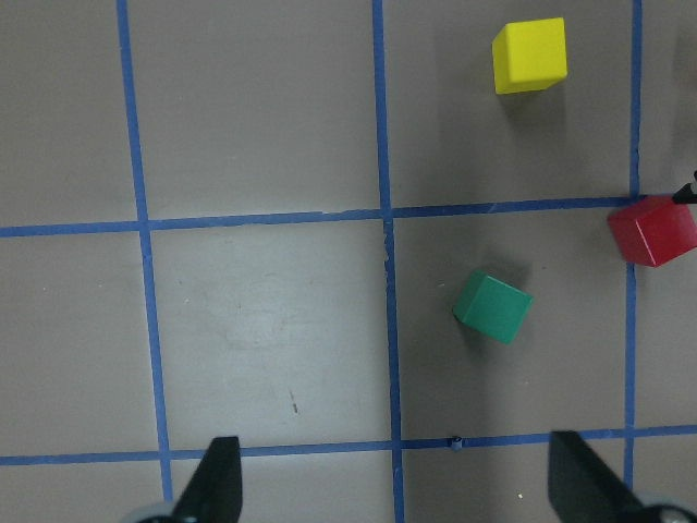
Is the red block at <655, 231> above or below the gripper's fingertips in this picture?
above
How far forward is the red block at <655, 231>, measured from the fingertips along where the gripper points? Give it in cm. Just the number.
30
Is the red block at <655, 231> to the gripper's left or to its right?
right
